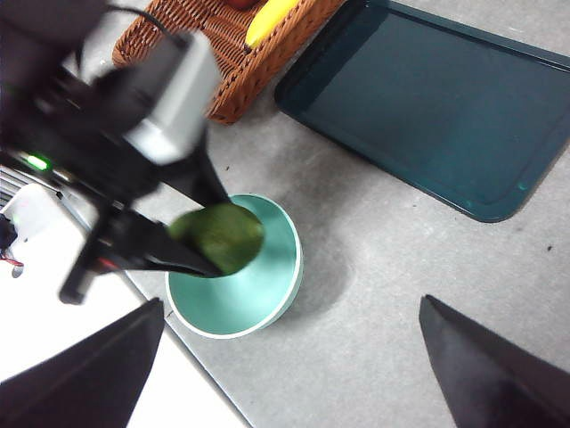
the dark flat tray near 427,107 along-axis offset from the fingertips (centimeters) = 28
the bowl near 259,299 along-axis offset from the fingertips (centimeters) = 20
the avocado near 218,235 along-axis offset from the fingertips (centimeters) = 14
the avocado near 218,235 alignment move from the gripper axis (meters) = 0.05 left, 0.04 down
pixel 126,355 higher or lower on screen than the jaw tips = lower
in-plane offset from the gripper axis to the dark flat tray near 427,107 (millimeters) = 126 right, 28 up
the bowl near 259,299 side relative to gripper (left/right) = left
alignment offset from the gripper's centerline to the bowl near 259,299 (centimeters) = 3 left, 13 down
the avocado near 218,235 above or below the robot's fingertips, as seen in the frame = above
